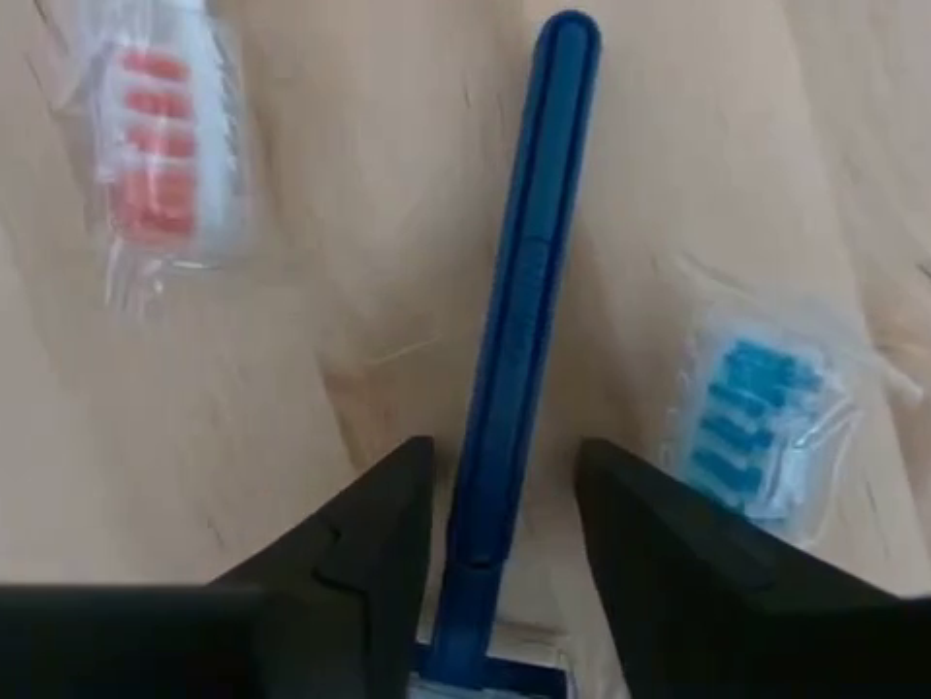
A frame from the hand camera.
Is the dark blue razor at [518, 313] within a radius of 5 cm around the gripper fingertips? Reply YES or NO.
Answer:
YES
